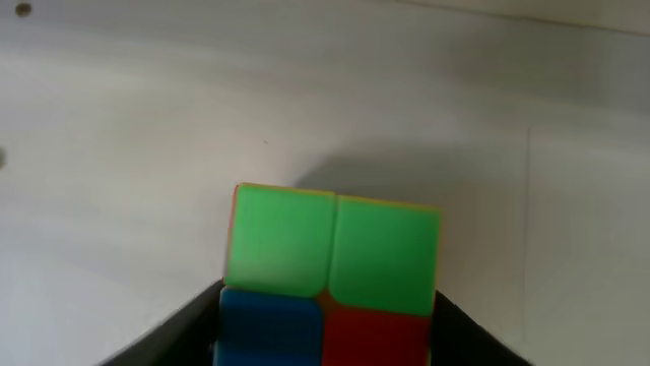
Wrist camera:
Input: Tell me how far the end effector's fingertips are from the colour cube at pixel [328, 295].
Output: 0.9 cm
